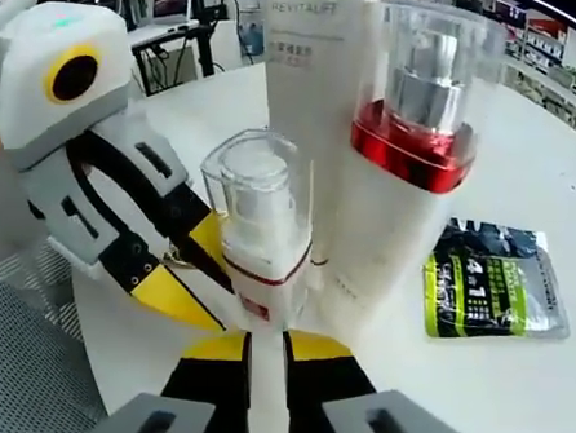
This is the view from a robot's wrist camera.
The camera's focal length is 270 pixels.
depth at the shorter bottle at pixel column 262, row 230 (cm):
8
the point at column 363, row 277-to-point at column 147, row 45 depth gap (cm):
31
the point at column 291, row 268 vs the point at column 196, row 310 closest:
point at column 291, row 268
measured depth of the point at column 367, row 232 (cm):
9
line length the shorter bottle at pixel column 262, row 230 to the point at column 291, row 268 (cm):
2
